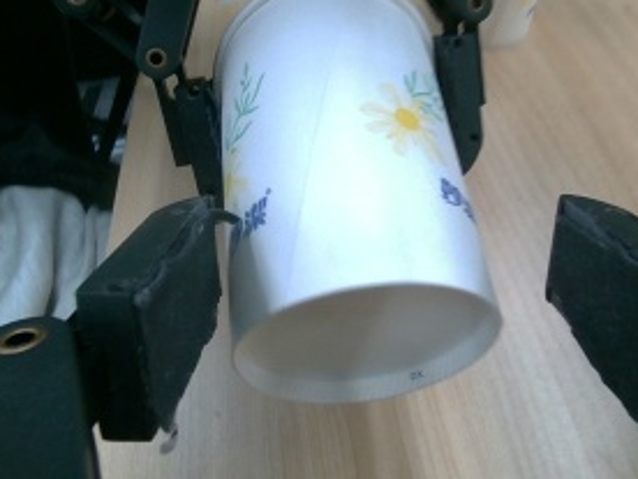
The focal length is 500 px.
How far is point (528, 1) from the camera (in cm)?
31.1
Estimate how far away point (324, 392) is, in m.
0.11
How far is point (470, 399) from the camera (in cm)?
20.0
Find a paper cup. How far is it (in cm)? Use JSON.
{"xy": [352, 225], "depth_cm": 9.1}
